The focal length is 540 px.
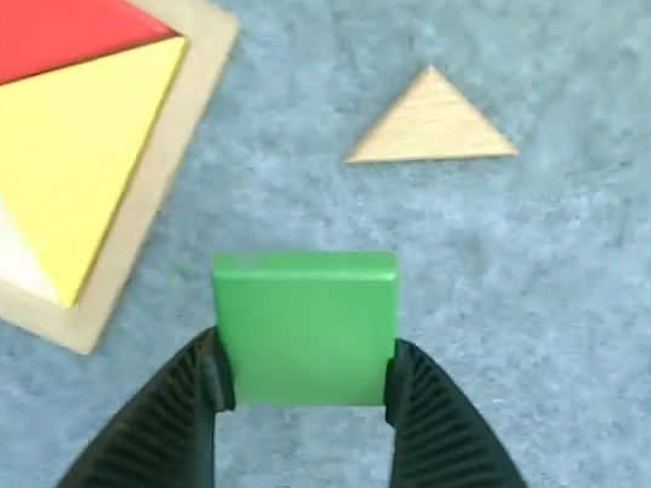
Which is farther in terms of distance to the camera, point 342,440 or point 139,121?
point 342,440

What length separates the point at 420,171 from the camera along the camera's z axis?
15.9cm

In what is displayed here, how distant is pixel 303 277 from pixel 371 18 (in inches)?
2.99

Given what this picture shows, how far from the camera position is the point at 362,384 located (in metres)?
0.118

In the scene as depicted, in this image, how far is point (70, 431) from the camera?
20.5cm

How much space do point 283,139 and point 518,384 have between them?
0.117 meters

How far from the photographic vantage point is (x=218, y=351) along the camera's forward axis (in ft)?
0.369

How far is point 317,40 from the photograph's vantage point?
145 mm

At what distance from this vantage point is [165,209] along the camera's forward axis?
0.547 feet

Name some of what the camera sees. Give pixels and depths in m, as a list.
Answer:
- plain wooden triangle [430,123]: 0.144 m
- red triangle [22,22]: 0.135 m
- wooden tray [199,81]: 0.141 m
- yellow triangle [70,154]: 0.150 m
- green square [304,323]: 0.112 m

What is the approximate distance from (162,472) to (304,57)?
108 mm

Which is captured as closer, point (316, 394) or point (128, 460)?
point (128, 460)

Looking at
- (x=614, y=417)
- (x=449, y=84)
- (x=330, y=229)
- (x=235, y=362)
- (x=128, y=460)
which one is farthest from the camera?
(x=614, y=417)

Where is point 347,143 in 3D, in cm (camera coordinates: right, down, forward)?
(0.6, -2.9, 15.7)

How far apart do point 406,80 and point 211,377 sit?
9.4cm

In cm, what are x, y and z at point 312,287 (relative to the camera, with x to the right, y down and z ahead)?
(-0.3, 0.9, 10.8)

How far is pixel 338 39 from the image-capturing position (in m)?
0.145

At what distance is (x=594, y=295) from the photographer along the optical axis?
0.176 metres
